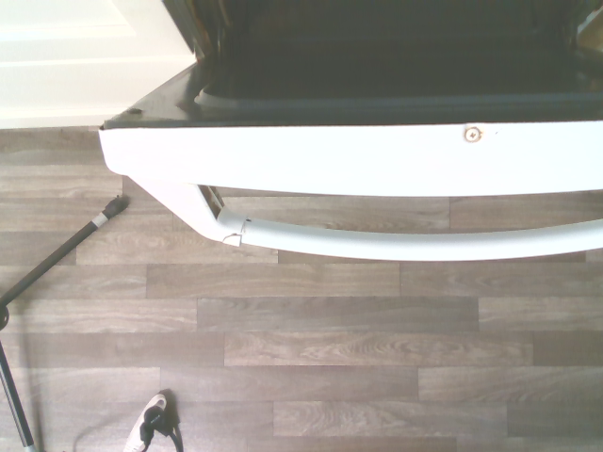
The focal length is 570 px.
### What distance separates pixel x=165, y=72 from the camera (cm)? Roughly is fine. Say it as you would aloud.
Seventy-nine centimetres.

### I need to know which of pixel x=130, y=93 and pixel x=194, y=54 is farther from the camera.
Pixel x=130, y=93.

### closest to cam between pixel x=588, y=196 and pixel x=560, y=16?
Pixel x=560, y=16.

